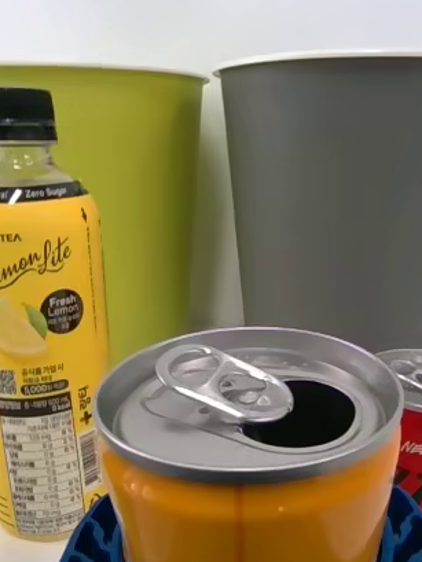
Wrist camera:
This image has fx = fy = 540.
Seen from the camera, the yellow bottle at pixel (30, 315) lies at a depth of 23 centimeters.
Of the two, the spot at pixel (83, 85) and the orange can at pixel (249, 500), the one nearest the camera is the orange can at pixel (249, 500).
The z-distance from the camera to the spot at pixel (110, 160) is 36 centimeters.
The segment joining the spot at pixel (110, 160) and the yellow bottle at pixel (30, 315) has a length of 15 centimeters.
Comparing how far the spot at pixel (223, 32) and the spot at pixel (334, 267) are from the camera, the farther is the spot at pixel (223, 32).
Looking through the camera, the spot at pixel (421, 122) is about 27 centimeters away.
